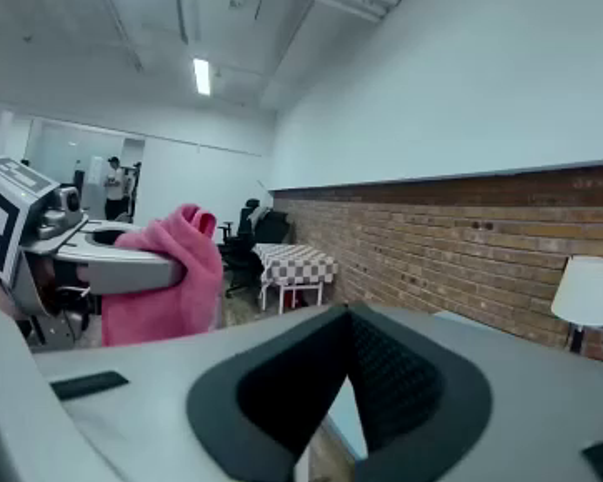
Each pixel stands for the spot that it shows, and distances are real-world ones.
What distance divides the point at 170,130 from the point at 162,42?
1.577 m

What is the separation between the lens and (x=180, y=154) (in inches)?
163.15

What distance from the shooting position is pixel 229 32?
1874 mm

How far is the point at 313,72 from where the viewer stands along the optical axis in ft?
8.743

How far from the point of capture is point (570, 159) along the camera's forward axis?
1.523 ft

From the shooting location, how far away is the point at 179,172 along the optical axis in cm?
419.9

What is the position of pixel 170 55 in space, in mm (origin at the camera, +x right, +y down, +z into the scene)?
(-2136, -2599, 3009)

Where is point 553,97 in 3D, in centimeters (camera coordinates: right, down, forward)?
(81.0, -41.4, 46.1)

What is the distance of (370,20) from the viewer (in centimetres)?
133.5

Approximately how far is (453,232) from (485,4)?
111.4 centimetres

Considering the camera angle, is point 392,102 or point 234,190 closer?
point 392,102

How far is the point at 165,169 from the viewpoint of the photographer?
4.137 metres

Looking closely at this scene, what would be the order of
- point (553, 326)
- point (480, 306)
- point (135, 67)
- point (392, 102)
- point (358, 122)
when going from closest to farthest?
point (553, 326) → point (480, 306) → point (392, 102) → point (358, 122) → point (135, 67)

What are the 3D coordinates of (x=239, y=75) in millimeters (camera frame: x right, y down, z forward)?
(-1048, -2394, 3250)

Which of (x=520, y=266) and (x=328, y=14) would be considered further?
(x=328, y=14)

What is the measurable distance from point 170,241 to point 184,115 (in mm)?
4816

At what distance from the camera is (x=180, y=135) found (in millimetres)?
4076

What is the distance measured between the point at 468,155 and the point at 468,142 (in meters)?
0.058

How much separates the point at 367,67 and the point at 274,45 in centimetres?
165.0

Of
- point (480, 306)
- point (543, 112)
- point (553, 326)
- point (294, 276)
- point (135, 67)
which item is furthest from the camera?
point (135, 67)

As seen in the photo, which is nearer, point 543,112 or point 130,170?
point 543,112

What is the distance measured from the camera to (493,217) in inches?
34.25

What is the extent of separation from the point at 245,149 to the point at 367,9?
11.436 feet
